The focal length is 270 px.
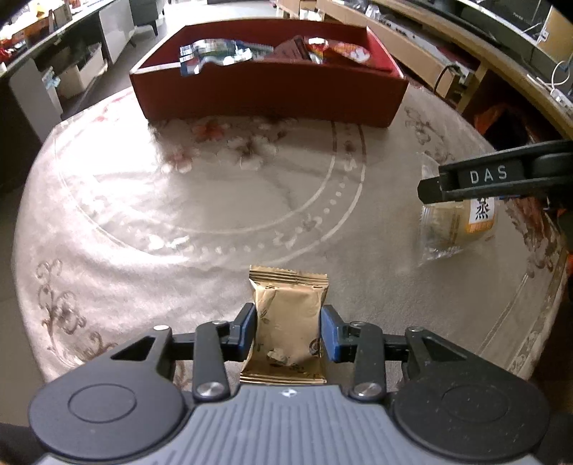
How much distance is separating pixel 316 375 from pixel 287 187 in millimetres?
145

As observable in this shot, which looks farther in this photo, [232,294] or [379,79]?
[379,79]

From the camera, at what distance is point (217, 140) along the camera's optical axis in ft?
0.767

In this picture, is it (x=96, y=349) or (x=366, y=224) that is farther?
(x=366, y=224)

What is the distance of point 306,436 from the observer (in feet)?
0.146

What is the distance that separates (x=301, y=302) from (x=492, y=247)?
20.6 centimetres

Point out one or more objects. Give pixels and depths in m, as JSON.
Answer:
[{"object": "gold-brown snack packet", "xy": [288, 318], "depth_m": 0.137}, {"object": "dark red box", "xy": [269, 93], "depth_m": 0.226}, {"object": "cake", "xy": [451, 225], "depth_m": 0.163}, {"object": "pale floral rug", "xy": [179, 200], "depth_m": 0.202}]

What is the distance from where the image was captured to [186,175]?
21.4cm

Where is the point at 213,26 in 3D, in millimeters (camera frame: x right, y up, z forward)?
(-108, 319, 273)

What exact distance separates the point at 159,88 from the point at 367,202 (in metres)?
0.229

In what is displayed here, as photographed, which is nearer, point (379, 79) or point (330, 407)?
point (330, 407)

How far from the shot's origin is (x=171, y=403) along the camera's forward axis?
5.1 cm

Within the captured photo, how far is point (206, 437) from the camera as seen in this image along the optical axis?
1.67 inches

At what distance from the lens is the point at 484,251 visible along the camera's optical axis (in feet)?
0.664

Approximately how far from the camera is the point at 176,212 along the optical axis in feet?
0.645

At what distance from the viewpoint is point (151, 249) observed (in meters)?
0.182

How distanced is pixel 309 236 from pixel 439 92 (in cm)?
40.4

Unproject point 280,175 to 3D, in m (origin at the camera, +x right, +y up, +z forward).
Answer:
(-0.007, 0.061, 0.219)
